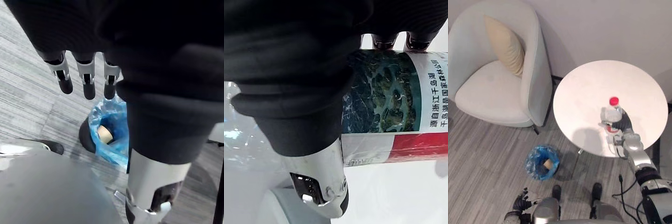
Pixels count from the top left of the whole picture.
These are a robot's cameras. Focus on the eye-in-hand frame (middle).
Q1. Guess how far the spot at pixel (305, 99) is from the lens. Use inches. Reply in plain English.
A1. The camera is separated from the spot at pixel (305, 99) by 2.1 in.

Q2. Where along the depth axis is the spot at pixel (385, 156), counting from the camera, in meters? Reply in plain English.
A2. The spot at pixel (385, 156) sits 0.087 m from the camera.

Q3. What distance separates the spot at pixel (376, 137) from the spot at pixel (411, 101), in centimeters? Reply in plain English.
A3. The actual distance between the spot at pixel (376, 137) and the spot at pixel (411, 101) is close to 2.5 cm.

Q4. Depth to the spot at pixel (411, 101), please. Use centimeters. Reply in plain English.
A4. From where the picture was taken, the spot at pixel (411, 101) is about 7.6 cm away.

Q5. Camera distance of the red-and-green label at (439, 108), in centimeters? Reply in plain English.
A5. Measured from the camera, the red-and-green label at (439, 108) is 7.8 cm away.

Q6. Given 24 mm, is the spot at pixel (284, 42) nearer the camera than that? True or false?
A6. False.

